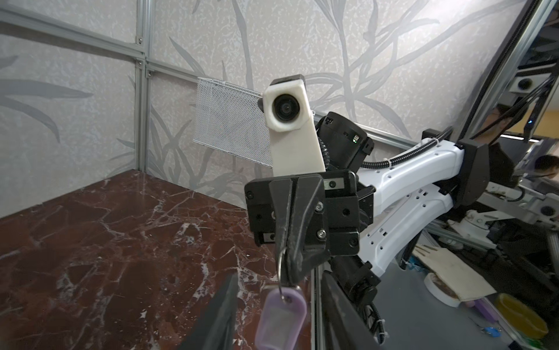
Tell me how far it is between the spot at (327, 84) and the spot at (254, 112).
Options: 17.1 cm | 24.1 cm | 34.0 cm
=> 24.1 cm
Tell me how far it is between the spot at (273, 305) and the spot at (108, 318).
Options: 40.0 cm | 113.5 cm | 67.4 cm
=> 40.0 cm
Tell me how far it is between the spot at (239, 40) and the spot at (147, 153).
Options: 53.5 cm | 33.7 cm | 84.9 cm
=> 53.5 cm
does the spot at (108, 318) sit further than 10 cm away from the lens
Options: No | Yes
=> Yes
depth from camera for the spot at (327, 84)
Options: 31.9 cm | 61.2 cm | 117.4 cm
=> 61.2 cm
